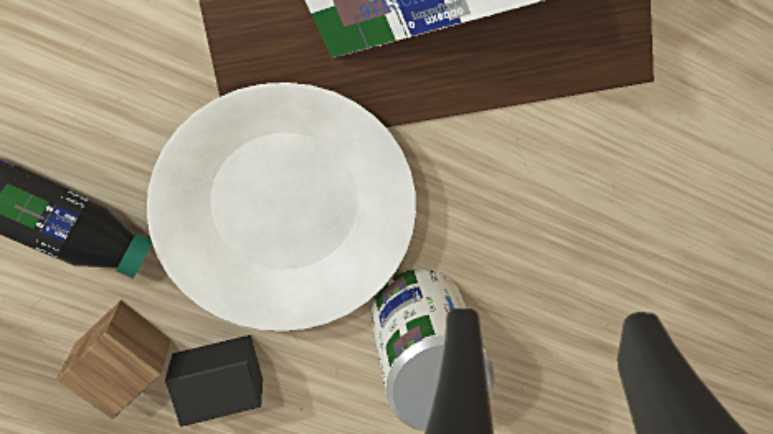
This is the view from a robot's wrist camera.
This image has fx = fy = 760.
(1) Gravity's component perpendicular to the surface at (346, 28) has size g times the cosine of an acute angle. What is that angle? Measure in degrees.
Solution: 40
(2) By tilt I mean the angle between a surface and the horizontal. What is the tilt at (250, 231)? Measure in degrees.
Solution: 0
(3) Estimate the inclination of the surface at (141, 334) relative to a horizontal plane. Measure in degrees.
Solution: 90
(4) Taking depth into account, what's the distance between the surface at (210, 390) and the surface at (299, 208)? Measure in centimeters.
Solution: 15
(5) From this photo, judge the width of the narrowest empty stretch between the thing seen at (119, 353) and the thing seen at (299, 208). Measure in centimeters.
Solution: 5
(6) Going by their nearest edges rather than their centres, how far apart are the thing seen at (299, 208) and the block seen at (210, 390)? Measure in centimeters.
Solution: 2
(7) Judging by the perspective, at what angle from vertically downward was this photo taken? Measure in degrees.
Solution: 23
